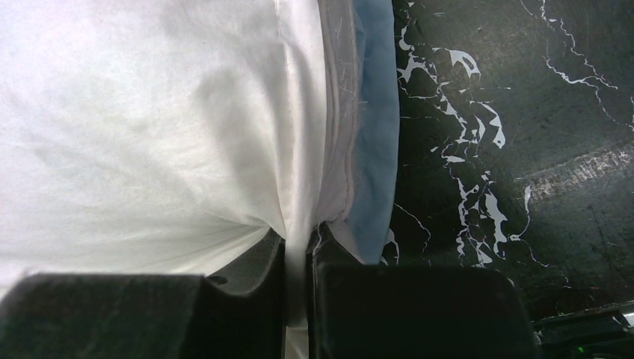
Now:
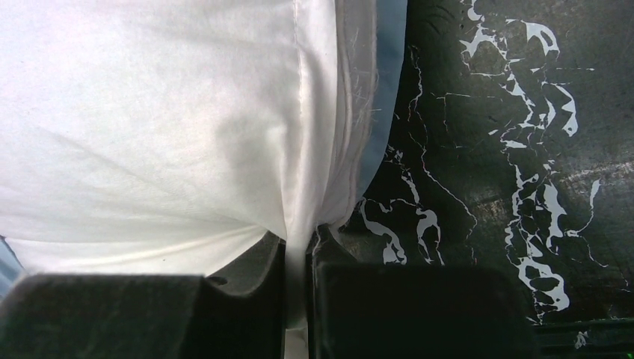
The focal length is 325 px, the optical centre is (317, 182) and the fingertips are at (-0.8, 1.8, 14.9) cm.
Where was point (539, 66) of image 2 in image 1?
[465, 87]
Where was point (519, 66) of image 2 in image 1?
[449, 89]
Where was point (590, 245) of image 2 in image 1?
[531, 247]
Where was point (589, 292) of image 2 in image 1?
[537, 292]
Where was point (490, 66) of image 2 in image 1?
[424, 89]
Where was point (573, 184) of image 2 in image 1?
[508, 191]
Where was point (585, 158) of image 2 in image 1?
[515, 167]
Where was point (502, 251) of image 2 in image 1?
[456, 261]
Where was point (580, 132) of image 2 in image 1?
[508, 143]
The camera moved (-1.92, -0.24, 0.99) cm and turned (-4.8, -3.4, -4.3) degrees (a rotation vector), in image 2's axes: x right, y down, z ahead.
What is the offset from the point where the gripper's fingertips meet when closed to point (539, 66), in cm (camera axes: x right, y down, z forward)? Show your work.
Same point in image 1: (465, 87)
Lens distortion: small
Without the rotation = (465, 87) rotated by (4.8, 3.4, 4.3) degrees = (502, 66)
Shift in x = 502 − 539 = -37 px
Pixels from centre = 502 − 317 = 185 px
Depth = (focal length × move right − pixels from centre × move ahead) ÷ shift = (325 × (-1.92) − 185 × 0.99) ÷ (-37) = (-624 − 183.15) ÷ (-37) = -807.15 ÷ (-37) = 21.8 cm
Right of the camera ≈ 15.1 cm
Down from the camera ≈ -7.9 cm
Offset = (right, down, depth) − fingertips = (15.1, -7.9, 21.8) − (-0.8, 1.8, 14.9) = (15.9, -9.7, 6.9) cm
Between the fingers? no
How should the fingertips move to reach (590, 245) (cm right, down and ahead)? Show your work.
Same point in image 1: (531, 247)
Lens distortion: small
Without the rotation = (531, 247) rotated by (4.8, 3.4, 4.3) degrees = (551, 238)
Shift in x = 551 − 590 = -39 px
Pixels from centre = 551 − 317 = 234 px
Depth = (focal length × move right − pixels from centre × move ahead) ÷ shift = (325 × (-1.92) − 234 × 0.99) ÷ (-39) = (-624 − 231.66) ÷ (-39) = -855.66 ÷ (-39) = 21.9 cm
Right of the camera ≈ 18.6 cm
Down from the camera ≈ 4.3 cm
Offset = (right, down, depth) − fingertips = (18.6, 4.3, 21.9) − (-0.8, 1.8, 14.9) = (19.4, 2.5, 7.0) cm
Between the fingers? no
